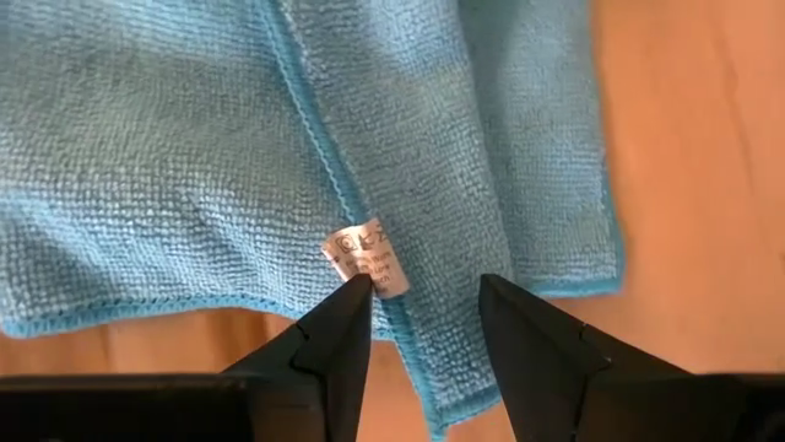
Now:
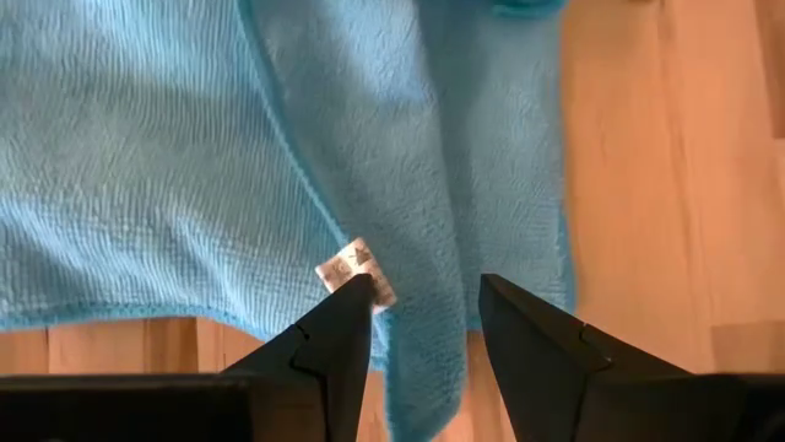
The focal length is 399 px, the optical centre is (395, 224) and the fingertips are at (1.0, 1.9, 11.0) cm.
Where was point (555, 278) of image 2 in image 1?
[603, 237]
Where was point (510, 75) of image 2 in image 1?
[541, 24]
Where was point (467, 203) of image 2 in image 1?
[506, 163]
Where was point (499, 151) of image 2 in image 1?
[535, 107]
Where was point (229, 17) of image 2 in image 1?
out of view
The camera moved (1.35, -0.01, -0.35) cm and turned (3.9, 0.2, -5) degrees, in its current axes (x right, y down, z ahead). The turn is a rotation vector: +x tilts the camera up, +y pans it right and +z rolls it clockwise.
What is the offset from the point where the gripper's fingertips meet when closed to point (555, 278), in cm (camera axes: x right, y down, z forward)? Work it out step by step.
Same point in image 1: (603, 237)
Lens distortion: small
Without the rotation = (603, 237) rotated by (-3.9, -0.2, 5) degrees = (599, 282)
Parallax in x = 599 - 555 = 44 px
Pixels from centre = 599 - 395 = 204 px
Depth = (focal length * move right - pixels from centre * move ahead) / parallax = (399 * 1.35 - 204 * (-0.35)) / 44 = (538.65 - (-71.4)) / 44 = 610.05 / 44 = 13.9 cm
Right of the camera = (x - centre x) * depth / focal length = (555 - 395) * 13.9 / 399 = 5.6 cm
Down from the camera = (y - centre y) * depth / focal length = (278 - 224) * 13.9 / 399 = 1.9 cm
Offset = (right, down, depth) - fingertips = (5.6, 1.9, 13.9) - (1.0, 1.9, 11.0) = (4.6, 0.0, 2.9) cm
Would the fingertips close on that exact spot? no
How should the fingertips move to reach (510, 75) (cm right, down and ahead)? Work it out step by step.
Same point in image 1: (541, 24)
Lens distortion: small
Without the rotation = (541, 24) rotated by (-3.9, -0.2, 5) degrees = (550, 70)
Parallax in x = 550 - 510 = 40 px
Pixels from centre = 550 - 395 = 155 px
Depth = (focal length * move right - pixels from centre * move ahead) / parallax = (399 * 1.35 - 155 * (-0.35)) / 40 = (538.65 - (-54.25)) / 40 = 592.9 / 40 = 14.8 cm
Right of the camera = (x - centre x) * depth / focal length = (510 - 395) * 14.8 / 399 = 4.3 cm
Down from the camera = (y - centre y) * depth / focal length = (75 - 224) * 14.8 / 399 = -5.5 cm
Offset = (right, down, depth) - fingertips = (4.3, -5.5, 14.8) - (1.0, 1.9, 11.0) = (3.3, -7.4, 3.8) cm
Would the fingertips close on that exact spot? no
